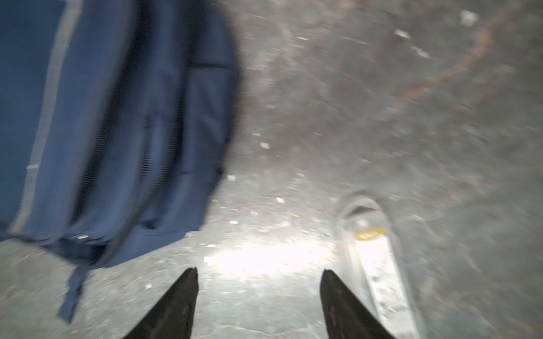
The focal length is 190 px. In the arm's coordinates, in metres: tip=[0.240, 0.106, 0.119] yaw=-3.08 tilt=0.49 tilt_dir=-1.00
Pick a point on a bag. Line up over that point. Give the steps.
Bag: pixel (117, 117)
Going straight down, the gripper lands at: (284, 215)
Offset right in the picture ≈ -0.128 m
Offset up in the picture ≈ 0.087 m
Picture right, in the arm's axes = (cos(yaw), sin(yaw)) = (cos(-3.08), sin(-3.08)) = (-0.998, -0.062)
Picture up, in the arm's axes = (-sin(yaw), cos(yaw)) = (0.062, -0.998)
Move = offset right × picture right + offset up × picture up = -0.128 × (-0.998, -0.062) + 0.087 × (0.062, -0.998) = (0.133, -0.079) m
Target = tip + move = (0.240, 0.106) + (0.133, -0.079) = (0.373, 0.027) m
Length of the move = √(0.133² + (-0.079)²) = 0.155 m
Lined up before the move (within 0.02 m)? 0.155 ≥ 0.02, so no
